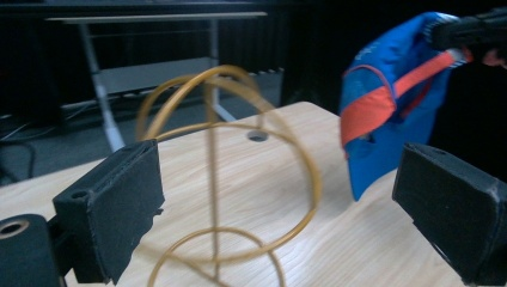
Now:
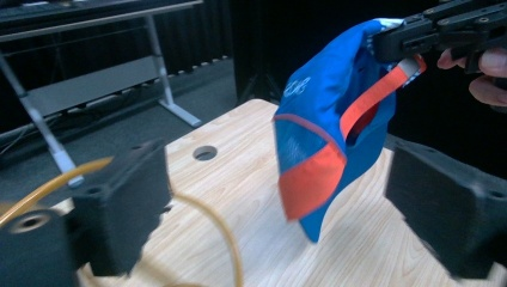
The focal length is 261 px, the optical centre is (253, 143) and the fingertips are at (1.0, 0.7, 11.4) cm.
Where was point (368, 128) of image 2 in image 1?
[417, 110]
